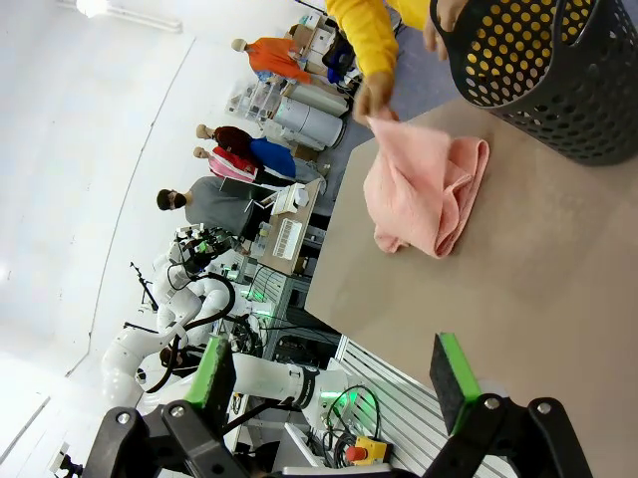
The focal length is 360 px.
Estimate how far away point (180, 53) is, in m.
3.645
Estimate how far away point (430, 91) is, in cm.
265.2
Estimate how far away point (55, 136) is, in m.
3.197
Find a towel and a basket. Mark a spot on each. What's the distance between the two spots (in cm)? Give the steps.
Towel: pixel (423, 190), depth ≈ 63.5 cm
Basket: pixel (557, 69), depth ≈ 23.1 cm
Offset across the image ≈ 5.0 cm
Depth offset = 63.5 - 23.1 = 40.4 cm
Total distance = sqrt(offset across the image^2 + depth offset^2) = sqrt(5.0^2 + 40.4^2) = 40.7 cm
